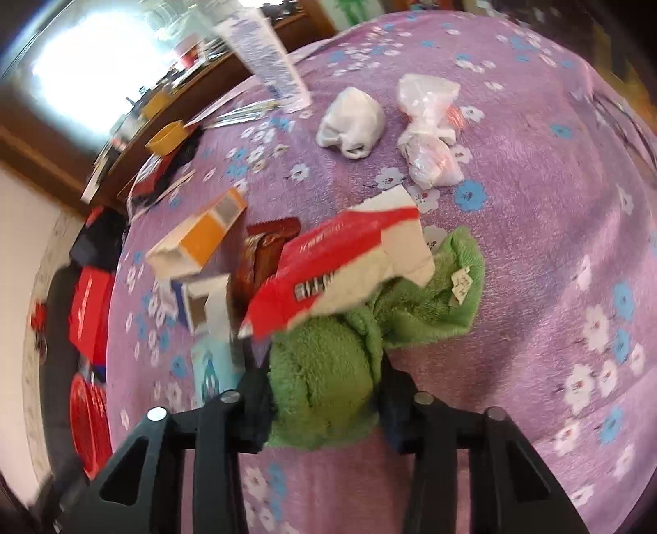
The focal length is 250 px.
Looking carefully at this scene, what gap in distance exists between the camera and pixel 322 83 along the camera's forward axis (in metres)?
0.273

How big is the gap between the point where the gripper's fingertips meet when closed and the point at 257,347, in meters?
0.060

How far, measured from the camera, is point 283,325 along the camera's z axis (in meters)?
0.088

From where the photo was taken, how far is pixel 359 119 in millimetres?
154

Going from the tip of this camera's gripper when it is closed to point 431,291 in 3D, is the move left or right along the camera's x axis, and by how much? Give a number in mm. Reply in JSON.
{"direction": "right", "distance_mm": 51}

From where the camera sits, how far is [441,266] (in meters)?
0.116

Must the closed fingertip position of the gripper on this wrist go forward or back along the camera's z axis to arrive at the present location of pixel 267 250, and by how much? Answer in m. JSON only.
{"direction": "forward", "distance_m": 0.028}

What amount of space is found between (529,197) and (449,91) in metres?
0.093

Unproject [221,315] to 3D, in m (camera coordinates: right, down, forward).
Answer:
(-0.061, 0.019, 0.142)

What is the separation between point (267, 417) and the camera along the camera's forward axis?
0.078 m

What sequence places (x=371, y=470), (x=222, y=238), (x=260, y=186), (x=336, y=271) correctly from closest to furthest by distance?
(x=336, y=271) → (x=371, y=470) → (x=222, y=238) → (x=260, y=186)

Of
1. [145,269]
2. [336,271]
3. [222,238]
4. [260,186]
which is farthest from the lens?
[145,269]

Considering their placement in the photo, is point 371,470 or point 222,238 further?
point 222,238

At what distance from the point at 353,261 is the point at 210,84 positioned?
81.2cm

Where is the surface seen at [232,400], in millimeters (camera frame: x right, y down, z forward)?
(-31, 39, 75)

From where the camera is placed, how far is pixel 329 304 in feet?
0.293

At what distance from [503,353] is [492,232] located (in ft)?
0.235

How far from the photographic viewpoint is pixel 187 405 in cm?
18.2

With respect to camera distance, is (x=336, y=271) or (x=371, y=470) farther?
(x=371, y=470)

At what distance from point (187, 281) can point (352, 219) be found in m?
0.113

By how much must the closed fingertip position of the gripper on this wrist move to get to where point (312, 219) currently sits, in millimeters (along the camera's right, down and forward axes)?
(-10, -85, 58)

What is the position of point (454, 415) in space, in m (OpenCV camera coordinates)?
(0.045, 0.045, 0.070)

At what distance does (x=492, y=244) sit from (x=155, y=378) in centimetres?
32.2

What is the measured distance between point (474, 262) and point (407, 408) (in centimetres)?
8.3

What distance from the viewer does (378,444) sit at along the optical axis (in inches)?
4.51

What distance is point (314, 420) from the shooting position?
0.274 feet

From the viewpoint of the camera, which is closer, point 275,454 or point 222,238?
point 275,454
